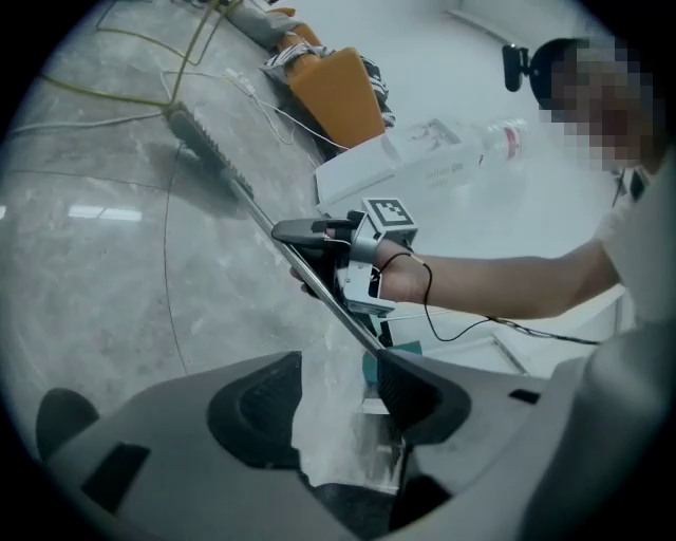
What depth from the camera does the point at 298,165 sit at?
0.732 m

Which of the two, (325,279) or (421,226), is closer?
(325,279)

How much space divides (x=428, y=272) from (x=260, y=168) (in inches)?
23.54

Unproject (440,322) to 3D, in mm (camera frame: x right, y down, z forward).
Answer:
(650, 346, 896)

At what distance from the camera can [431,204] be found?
90.8cm

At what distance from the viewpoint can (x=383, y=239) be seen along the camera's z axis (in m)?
0.188

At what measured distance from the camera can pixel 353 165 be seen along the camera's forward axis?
71.8 cm

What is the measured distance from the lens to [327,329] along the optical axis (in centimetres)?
56.6

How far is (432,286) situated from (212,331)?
0.362 meters

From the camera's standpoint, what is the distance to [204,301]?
0.236m

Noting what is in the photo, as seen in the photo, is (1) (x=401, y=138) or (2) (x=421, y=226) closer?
(1) (x=401, y=138)

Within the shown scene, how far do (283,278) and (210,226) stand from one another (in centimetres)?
23.1

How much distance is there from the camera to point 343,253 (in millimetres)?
192

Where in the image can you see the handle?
[316, 287]

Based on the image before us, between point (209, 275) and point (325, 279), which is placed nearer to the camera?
point (325, 279)

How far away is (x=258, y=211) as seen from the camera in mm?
215

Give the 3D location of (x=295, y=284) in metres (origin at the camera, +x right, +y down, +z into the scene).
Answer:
(-0.139, 0.048, 0.481)

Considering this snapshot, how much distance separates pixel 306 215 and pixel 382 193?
1.305 ft
